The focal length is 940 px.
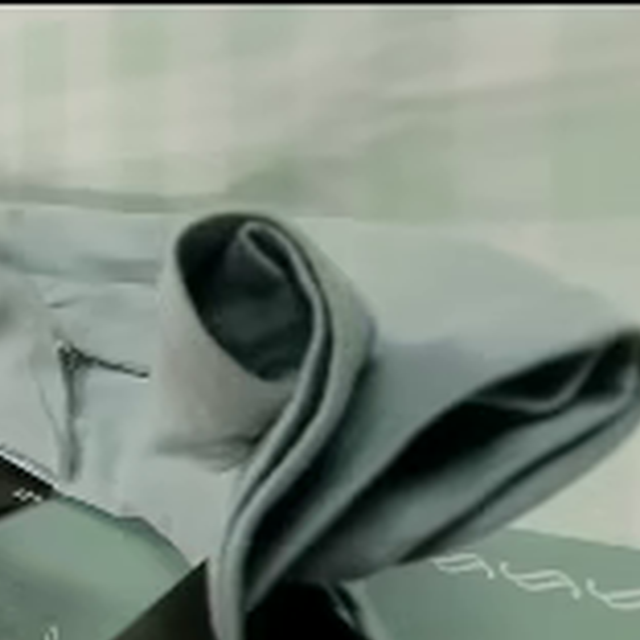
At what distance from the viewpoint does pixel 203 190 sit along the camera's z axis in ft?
1.486

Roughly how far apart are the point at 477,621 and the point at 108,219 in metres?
0.266

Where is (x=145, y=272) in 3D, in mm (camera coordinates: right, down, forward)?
(-87, -24, 466)

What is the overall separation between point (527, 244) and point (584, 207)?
0.95 inches

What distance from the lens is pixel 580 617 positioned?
13.86 inches

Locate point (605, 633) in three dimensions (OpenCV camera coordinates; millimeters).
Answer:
(104, 115, 347)

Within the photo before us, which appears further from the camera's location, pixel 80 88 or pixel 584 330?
pixel 80 88

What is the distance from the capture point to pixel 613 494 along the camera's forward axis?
346mm

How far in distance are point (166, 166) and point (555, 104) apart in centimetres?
19.3

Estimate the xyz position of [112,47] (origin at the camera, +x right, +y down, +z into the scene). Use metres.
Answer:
(-0.105, -0.138, 0.484)

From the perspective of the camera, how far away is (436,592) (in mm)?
385

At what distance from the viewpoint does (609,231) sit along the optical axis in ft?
1.142

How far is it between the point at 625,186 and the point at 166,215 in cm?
21.8

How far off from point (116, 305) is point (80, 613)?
18.1 cm

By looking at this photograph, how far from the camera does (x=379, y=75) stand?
0.398 metres

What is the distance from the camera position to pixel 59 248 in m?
0.498

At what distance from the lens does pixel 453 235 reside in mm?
381

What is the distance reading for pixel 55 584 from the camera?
522 millimetres

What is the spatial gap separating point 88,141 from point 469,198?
22.1 centimetres

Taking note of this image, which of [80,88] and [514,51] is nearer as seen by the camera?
[514,51]
